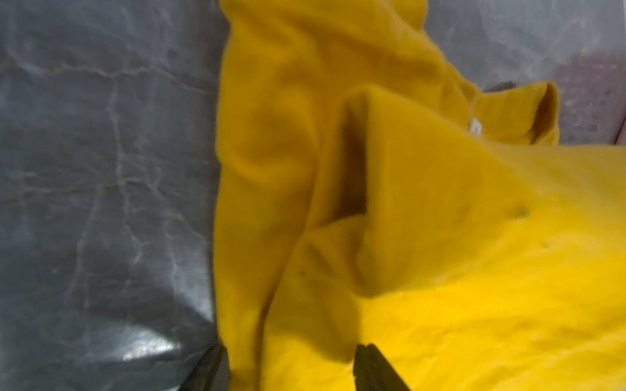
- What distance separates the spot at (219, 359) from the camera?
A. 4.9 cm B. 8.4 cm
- B. 8.4 cm
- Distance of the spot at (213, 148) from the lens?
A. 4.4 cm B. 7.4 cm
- B. 7.4 cm
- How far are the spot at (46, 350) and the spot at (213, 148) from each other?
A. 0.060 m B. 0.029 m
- A. 0.060 m
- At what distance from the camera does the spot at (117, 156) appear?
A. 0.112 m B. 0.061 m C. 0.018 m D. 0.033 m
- B. 0.061 m
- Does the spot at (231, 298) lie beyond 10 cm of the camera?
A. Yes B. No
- B. No
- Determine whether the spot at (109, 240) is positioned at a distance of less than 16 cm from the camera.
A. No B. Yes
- B. Yes
